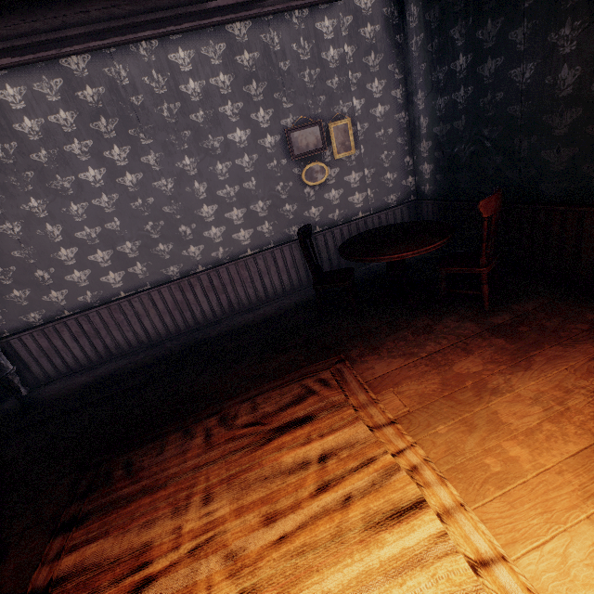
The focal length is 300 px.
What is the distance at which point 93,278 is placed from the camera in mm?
4289

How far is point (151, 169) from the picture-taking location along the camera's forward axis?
405 cm

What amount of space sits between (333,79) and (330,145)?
0.86 m

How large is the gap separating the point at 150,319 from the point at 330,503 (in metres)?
3.89

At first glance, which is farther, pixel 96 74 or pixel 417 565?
pixel 96 74

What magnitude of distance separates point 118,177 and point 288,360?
10.9 feet

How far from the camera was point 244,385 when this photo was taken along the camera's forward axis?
10.5 feet

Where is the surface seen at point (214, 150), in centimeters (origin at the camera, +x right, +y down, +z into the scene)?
(-116, -206, 419)

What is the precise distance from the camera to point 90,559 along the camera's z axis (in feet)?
6.30

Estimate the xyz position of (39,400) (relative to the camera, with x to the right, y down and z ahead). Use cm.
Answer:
(-354, 142, 409)

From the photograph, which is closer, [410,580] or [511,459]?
[410,580]

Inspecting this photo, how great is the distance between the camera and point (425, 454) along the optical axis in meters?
1.98

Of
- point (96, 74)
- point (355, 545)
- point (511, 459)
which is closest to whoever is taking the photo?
point (355, 545)

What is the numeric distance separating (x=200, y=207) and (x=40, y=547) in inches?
152

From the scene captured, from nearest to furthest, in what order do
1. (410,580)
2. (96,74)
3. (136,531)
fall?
(410,580) < (136,531) < (96,74)

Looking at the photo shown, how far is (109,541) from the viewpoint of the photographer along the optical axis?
1990mm

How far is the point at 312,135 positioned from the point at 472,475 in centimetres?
446

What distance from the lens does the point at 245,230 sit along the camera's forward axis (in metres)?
4.65

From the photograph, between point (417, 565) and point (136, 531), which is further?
point (136, 531)

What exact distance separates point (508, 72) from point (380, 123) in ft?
5.95

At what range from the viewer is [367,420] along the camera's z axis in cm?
232

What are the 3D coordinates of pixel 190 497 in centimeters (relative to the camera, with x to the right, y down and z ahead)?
(-76, 143, 212)

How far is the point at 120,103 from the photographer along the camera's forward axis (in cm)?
373
